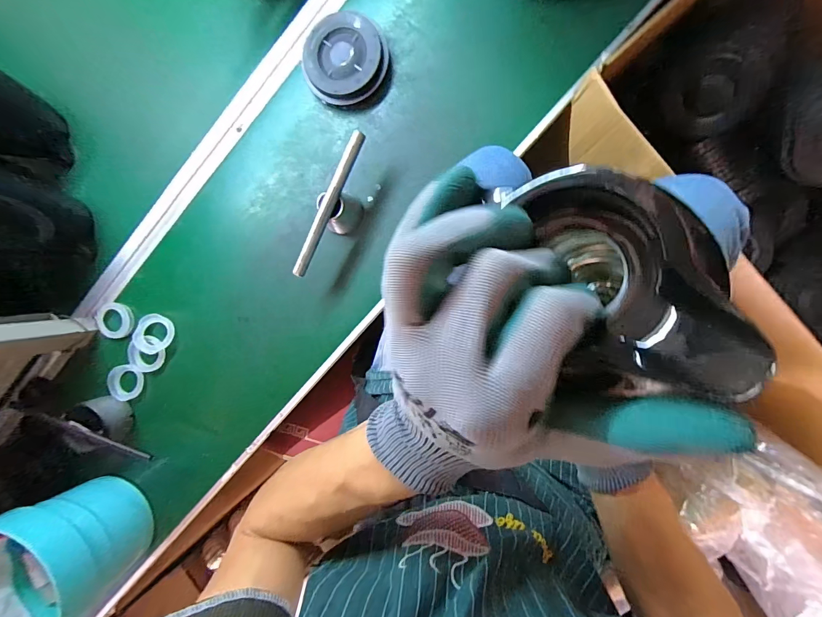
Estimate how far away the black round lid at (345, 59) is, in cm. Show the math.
Edge pixels: (345, 11), (345, 107)
Physical span ≈ 13.5 cm
Span in pixels = 107 - 11 = 96 px
Focal length ≈ 370 px
Depth = focal length * physical span / span in pixels = 370 * 13.5 / 96 = 52.0 cm
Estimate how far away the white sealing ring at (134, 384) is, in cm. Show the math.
Edge pixels: (106, 382), (144, 382)
Physical span ≈ 6.3 cm
Span in pixels = 144 - 106 = 38 px
Depth = focal length * physical span / span in pixels = 370 * 6.3 / 38 = 61.3 cm
